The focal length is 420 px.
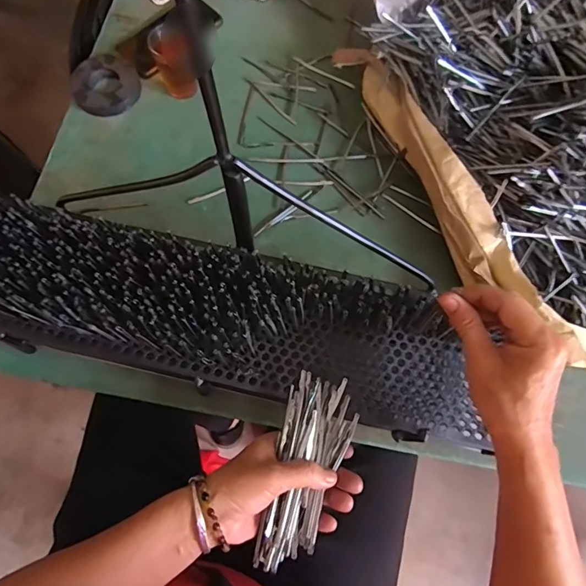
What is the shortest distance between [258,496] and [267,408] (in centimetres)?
14.7

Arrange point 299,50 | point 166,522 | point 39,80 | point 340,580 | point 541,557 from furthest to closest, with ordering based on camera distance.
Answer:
point 39,80
point 299,50
point 340,580
point 166,522
point 541,557

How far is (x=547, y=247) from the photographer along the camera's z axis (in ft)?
1.628

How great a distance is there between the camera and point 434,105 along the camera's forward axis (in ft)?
1.694

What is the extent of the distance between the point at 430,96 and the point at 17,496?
1253mm

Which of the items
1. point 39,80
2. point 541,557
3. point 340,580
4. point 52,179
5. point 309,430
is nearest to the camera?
point 541,557

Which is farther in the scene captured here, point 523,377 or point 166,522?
point 166,522

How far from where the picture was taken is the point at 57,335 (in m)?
0.417

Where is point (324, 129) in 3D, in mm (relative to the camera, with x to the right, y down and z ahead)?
(44, -234, 595)

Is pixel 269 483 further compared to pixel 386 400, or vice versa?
pixel 386 400

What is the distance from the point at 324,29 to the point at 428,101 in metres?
0.272

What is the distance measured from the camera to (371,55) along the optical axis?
0.574 meters

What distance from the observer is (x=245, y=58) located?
644 mm

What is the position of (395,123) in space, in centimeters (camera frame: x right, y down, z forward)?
(13.9, -22.9, 56.4)

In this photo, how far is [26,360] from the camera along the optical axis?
477 mm

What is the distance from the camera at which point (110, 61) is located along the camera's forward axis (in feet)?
1.986

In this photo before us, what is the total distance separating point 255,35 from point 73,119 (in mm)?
312

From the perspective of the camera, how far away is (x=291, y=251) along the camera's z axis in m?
0.541

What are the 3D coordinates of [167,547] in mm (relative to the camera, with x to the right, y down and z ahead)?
(-98, 199, 324)

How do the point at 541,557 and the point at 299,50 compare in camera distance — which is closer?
the point at 541,557

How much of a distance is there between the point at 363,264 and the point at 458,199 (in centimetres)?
13.5

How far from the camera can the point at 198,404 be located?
46.9cm

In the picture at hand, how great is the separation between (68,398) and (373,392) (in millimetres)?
912
